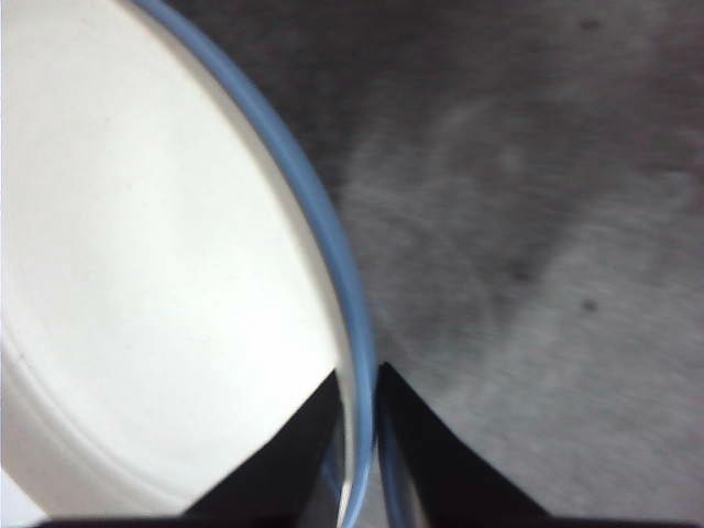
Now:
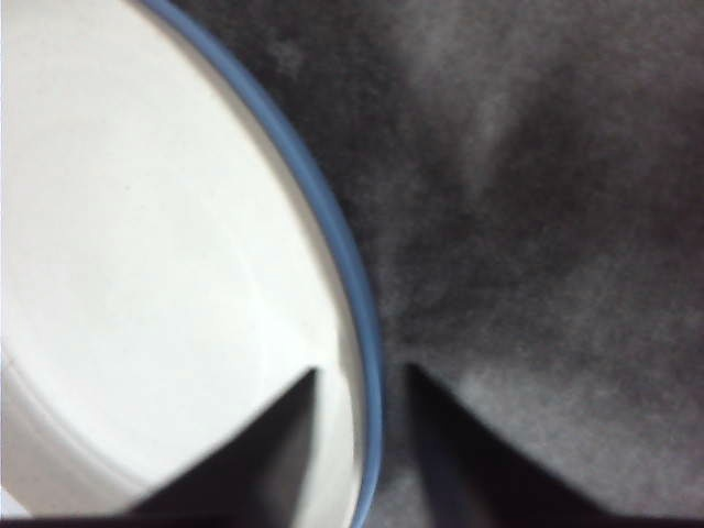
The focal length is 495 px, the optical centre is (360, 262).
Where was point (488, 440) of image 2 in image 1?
on the gripper
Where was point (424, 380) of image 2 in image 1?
on the gripper
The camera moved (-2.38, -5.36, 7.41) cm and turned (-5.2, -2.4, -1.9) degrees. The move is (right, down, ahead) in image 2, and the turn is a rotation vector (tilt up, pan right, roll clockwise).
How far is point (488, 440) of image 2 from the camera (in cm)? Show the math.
In image 1: it moves with the camera, so can't triangulate
Estimated depth ≈ 8.5 cm
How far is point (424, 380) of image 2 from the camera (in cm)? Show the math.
In image 1: it moves with the camera, so can't triangulate
Estimated depth ≈ 11.1 cm
